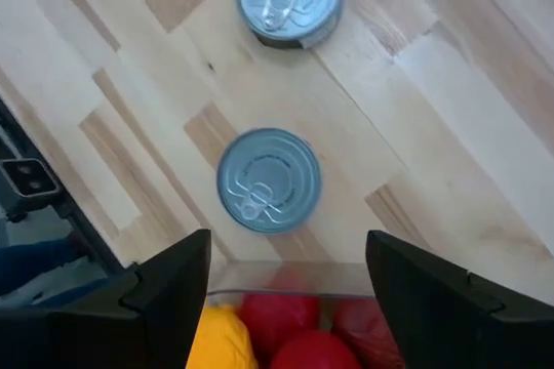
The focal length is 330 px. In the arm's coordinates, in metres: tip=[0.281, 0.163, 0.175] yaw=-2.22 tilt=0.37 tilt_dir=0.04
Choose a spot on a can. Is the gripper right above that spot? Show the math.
Can: at (290, 24)
Where the gripper would land: (319, 194)
Gap right in the image: about -0.024 m
Gap up in the image: about 0.130 m
Image right, in the arm's axes = (cos(yaw), sin(yaw)) = (cos(-2.22), sin(-2.22)) = (-0.605, -0.797)
Image up, in the arm's axes = (-sin(yaw), cos(yaw)) = (0.797, -0.605)
Move = gap right * image right + gap up * image up = -0.024 * (-0.605, -0.797) + 0.130 * (0.797, -0.605) = (0.118, -0.060) m
Target = tip + move = (0.281, 0.163) + (0.118, -0.060) = (0.399, 0.103) m
Length of the move = sqrt(0.118^2 + (-0.060)^2) = 0.132 m
Lined up (within 0.02 m)? 0.132 >= 0.02, so no
